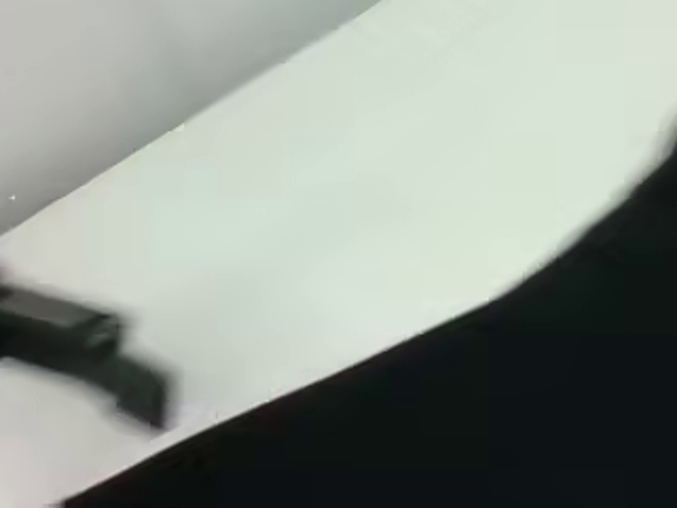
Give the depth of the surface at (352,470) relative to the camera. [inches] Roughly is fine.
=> About 16 inches.
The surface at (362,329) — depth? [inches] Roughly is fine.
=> About 19 inches.
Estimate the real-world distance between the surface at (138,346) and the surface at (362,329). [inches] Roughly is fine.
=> About 4 inches.
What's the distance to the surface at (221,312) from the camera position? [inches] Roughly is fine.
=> About 21 inches.
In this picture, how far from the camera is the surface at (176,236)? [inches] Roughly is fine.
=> About 23 inches.
